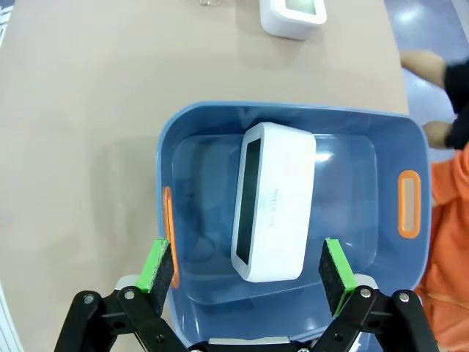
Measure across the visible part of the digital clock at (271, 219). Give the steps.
Real size ≈ 12.8 cm
Edge pixels: (265, 281), (281, 125)
Size in the image = √((281 - 265)² + (281 - 125)²) = 157 px
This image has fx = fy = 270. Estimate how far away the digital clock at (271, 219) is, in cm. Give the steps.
Distance from the camera = focal length · real size / size in the image = 270 · 12.8 / 157 = 22.0 cm
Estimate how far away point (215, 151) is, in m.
0.270
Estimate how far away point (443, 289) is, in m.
0.379
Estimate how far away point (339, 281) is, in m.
0.106
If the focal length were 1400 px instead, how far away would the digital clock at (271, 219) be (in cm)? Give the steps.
Distance from the camera = focal length · real size / size in the image = 1400 · 12.8 / 157 = 114.1 cm
